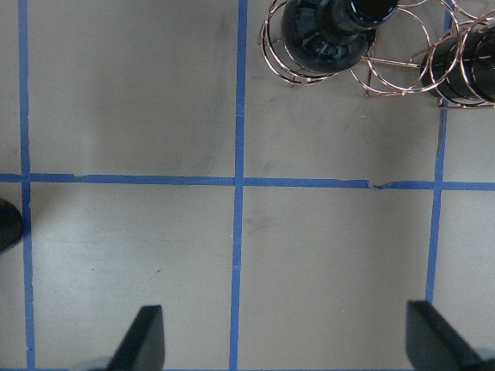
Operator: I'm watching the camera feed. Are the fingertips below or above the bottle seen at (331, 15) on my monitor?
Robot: below
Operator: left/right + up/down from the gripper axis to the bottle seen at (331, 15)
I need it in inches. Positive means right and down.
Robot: [1.4, -5.6]
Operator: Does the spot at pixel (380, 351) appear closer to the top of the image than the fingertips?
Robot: no
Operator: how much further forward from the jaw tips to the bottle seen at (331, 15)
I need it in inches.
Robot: 3.8
